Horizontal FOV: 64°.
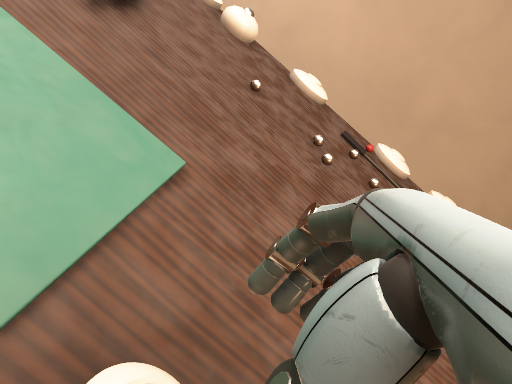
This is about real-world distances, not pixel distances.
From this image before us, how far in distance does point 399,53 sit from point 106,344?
7.097 ft

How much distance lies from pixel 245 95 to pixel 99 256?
54.2 centimetres

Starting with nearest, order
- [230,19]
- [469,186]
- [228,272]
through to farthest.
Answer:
[228,272] < [230,19] < [469,186]

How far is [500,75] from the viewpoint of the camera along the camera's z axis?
202.8 cm

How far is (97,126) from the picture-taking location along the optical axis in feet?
1.278

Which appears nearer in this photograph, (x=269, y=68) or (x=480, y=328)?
(x=480, y=328)

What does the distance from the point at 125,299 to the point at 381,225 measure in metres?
0.216

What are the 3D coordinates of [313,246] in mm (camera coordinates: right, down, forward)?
(30, 28, 213)

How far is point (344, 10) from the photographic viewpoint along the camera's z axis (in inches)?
81.25

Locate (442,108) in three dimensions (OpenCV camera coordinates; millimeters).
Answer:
(976, -437, 2144)

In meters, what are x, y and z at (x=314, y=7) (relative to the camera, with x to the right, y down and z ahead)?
(0.298, -0.941, 2.088)

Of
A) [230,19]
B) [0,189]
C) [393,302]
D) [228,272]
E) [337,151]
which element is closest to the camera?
[393,302]

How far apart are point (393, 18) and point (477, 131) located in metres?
0.735

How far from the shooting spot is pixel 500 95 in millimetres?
2062

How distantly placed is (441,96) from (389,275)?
2.282 meters

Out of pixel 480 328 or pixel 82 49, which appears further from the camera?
pixel 82 49

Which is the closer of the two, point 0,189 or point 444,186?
point 0,189

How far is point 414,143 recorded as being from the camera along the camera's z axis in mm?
2244

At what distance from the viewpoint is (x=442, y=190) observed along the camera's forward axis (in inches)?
91.02

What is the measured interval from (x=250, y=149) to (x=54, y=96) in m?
0.295

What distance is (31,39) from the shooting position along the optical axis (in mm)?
420

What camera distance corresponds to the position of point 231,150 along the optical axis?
1.858 feet

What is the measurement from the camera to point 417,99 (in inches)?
84.78
